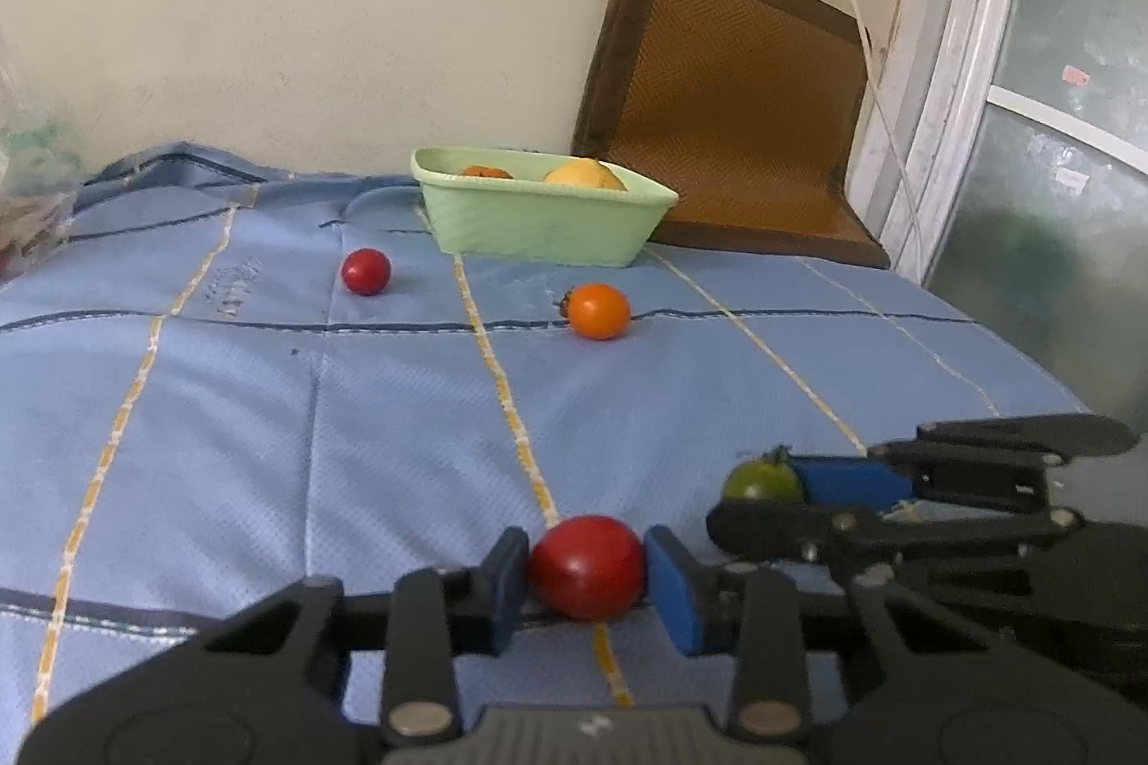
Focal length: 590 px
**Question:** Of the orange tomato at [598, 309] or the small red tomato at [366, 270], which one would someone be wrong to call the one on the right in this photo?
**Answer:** the small red tomato

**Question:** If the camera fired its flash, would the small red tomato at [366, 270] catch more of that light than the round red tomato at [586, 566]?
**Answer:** no

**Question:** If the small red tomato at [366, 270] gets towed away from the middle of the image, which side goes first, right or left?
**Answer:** left

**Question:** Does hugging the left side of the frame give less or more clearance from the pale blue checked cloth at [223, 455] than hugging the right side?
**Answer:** less

